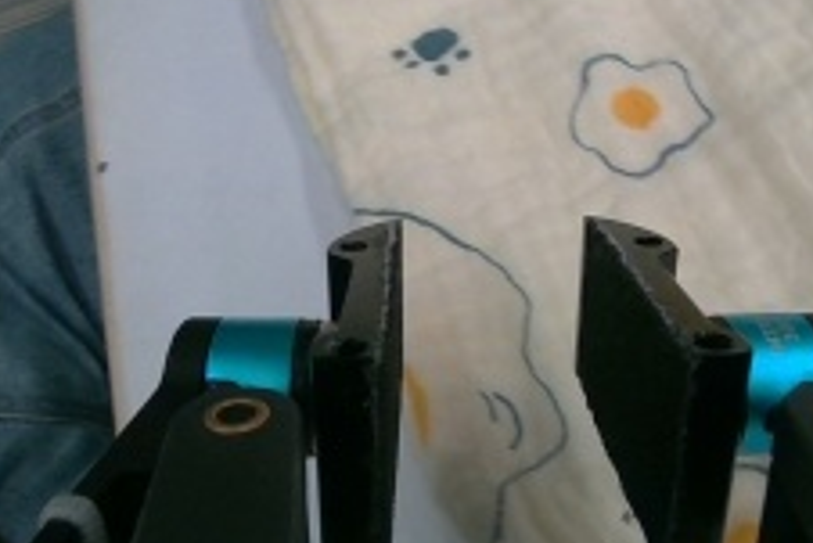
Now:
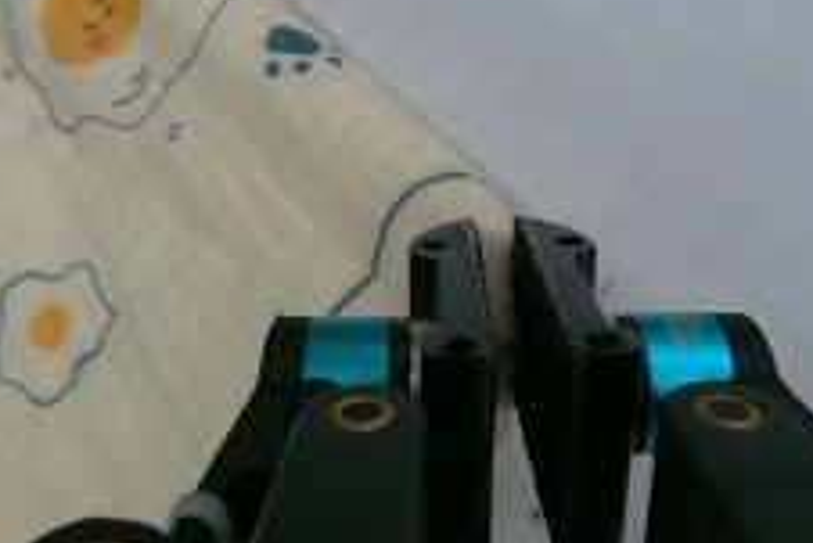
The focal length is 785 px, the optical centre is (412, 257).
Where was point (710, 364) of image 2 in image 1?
on the gripper
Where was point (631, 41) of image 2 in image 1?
out of view
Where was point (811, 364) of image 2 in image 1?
out of view
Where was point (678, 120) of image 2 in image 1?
out of view
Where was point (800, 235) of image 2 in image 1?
out of view
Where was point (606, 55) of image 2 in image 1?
out of view
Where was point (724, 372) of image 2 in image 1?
on the gripper
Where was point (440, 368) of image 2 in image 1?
on the gripper
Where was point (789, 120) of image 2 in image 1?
out of view
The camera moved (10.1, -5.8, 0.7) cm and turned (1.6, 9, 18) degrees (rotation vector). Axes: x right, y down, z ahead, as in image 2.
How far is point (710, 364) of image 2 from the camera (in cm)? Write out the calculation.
Match in image 1: it moves with the camera, so can't triangulate
Estimated depth ≈ 8.0 cm
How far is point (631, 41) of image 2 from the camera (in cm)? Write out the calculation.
Match in image 1: out of view, so can't triangulate
Estimated depth ≈ 15.9 cm
